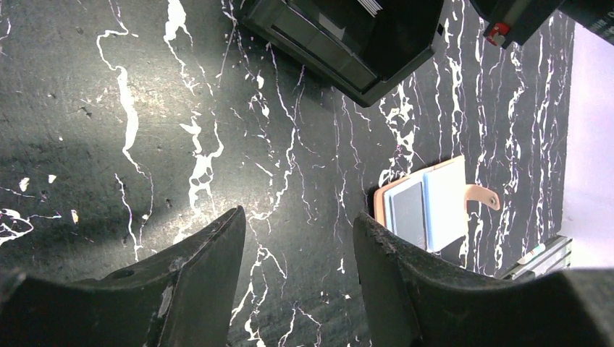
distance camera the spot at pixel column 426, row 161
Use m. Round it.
Looks like 0.36 m.
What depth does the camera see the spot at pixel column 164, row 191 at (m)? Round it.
The camera is 0.20 m from the spot at pixel column 164, row 191.
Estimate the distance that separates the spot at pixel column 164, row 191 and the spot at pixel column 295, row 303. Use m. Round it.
I'd say 0.15 m.
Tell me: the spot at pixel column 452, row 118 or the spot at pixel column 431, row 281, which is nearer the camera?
The spot at pixel column 431, row 281 is nearer the lens.
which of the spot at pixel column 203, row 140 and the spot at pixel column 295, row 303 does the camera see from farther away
The spot at pixel column 295, row 303 is deeper.
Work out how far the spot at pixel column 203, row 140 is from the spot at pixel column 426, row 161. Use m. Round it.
~0.26 m
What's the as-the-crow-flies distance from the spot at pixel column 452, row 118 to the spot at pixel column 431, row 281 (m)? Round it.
About 0.36 m.
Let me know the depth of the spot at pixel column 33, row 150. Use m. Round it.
The camera is 0.16 m from the spot at pixel column 33, row 150.
